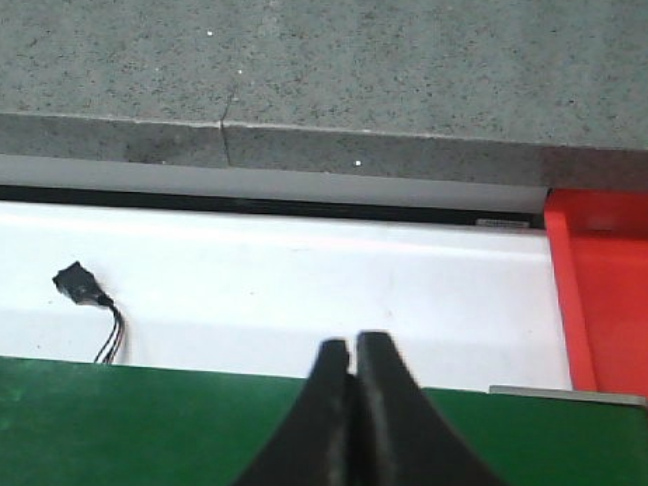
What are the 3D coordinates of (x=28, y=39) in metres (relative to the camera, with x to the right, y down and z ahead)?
(-0.225, -0.156, 0.532)

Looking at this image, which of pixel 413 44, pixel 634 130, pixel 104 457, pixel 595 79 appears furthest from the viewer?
pixel 413 44

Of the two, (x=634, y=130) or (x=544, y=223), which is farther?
(x=544, y=223)

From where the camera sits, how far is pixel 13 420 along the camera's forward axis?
348 millimetres

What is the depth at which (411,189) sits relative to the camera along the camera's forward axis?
0.492 metres

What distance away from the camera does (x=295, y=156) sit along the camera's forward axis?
465 millimetres

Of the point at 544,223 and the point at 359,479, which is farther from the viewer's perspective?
the point at 544,223

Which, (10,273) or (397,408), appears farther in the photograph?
(10,273)

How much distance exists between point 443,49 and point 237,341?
0.846 ft

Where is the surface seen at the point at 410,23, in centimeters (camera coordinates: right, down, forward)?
(6.8, -17.3, 52.8)

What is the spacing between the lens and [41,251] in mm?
514

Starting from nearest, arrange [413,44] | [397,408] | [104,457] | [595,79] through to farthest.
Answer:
[397,408] → [104,457] → [595,79] → [413,44]

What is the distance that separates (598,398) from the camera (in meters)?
0.333

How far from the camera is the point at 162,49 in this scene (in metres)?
0.519

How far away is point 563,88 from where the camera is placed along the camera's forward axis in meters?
0.462

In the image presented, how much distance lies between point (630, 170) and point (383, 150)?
15.8cm

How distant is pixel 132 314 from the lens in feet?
1.546

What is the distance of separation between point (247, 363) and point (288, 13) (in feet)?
0.925

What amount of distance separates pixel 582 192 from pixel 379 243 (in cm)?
14.6

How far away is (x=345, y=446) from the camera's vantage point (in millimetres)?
85

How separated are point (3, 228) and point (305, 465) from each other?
51.3cm

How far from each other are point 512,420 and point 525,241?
0.193 m

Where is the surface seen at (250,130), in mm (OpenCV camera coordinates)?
(-49, -74, 454)
